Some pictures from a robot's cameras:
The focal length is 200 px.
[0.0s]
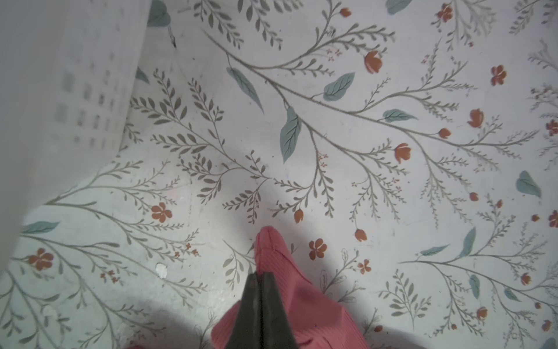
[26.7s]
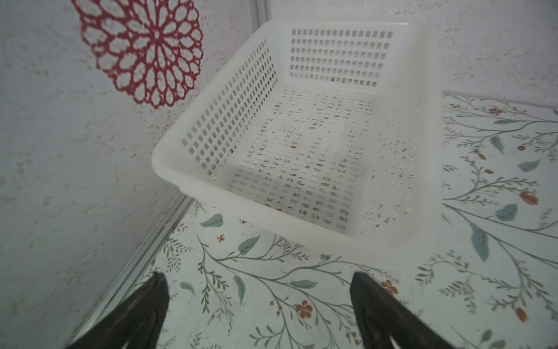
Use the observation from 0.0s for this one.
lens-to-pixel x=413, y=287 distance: 0.167m
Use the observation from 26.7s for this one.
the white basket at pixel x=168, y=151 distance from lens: 0.211m
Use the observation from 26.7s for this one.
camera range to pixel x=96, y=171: 0.245m
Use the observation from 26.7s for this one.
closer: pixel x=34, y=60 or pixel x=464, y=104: Pixel x=34, y=60
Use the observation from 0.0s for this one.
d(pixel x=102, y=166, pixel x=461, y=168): 0.283m
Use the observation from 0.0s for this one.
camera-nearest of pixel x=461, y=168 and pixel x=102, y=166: Pixel x=102, y=166
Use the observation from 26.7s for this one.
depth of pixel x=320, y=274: 0.216m
